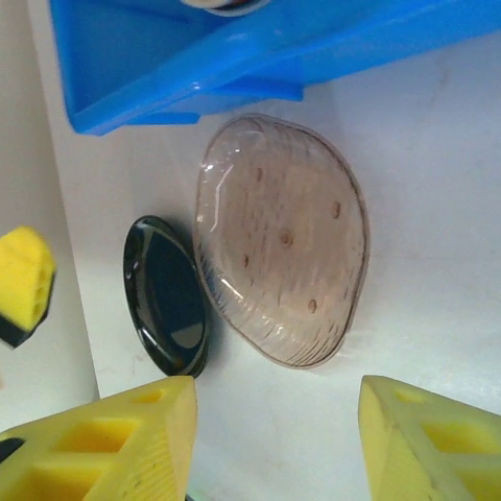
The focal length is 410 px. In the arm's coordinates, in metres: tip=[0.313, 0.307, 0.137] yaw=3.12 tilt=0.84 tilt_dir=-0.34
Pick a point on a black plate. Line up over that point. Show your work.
Black plate: at (164, 292)
Spot straight below the gripper: (485, 287)
Offset right in the picture: about -0.270 m
Offset up in the picture: about -0.070 m
Picture right, in the arm's axes = (cos(yaw), sin(yaw)) = (cos(3.12), sin(3.12)) = (-1.000, 0.022)
Picture up, in the arm's axes = (-sin(yaw), cos(yaw)) = (-0.022, -1.000)
Move = offset right * picture right + offset up * picture up = -0.270 * (-1.000, 0.022) + (-0.070) * (-0.022, -1.000) = (0.272, 0.064) m
Goal = tip + move = (0.313, 0.307) + (0.272, 0.064) = (0.585, 0.371) m
Distance to move = sqrt(0.272^2 + 0.064^2) = 0.279 m
Lined up already (within 0.02 m)? 0.279 >= 0.02, so no
